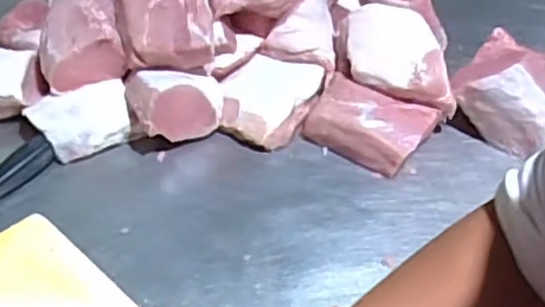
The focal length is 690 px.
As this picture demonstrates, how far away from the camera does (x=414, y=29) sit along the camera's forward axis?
968 mm

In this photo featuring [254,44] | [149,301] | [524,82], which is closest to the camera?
[149,301]

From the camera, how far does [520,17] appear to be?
122.5 centimetres

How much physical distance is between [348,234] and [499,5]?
0.64 m

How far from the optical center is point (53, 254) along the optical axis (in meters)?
0.62

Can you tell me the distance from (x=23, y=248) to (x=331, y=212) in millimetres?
370

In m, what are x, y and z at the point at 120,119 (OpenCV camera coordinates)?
(-0.204, -0.046, 0.930)

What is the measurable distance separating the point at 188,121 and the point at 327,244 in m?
0.26

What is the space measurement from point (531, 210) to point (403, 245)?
43.5 centimetres

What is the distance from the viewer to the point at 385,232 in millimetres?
821

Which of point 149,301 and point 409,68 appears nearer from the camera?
point 149,301

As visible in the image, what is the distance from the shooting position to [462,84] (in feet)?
3.11

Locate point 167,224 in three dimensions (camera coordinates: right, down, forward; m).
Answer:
(-0.126, 0.085, 0.831)

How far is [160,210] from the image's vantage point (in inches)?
33.94

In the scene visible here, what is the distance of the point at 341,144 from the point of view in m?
0.91

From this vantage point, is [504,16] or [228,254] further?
[504,16]

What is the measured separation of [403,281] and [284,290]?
0.36 meters

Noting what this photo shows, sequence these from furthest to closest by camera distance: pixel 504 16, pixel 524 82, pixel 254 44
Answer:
pixel 504 16, pixel 254 44, pixel 524 82

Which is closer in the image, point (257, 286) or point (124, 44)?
point (257, 286)

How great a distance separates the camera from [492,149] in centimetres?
93.6

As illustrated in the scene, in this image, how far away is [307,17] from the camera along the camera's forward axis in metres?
1.00

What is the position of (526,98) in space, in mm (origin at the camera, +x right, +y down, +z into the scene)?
(328, -70, 897)

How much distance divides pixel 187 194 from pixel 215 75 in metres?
0.19
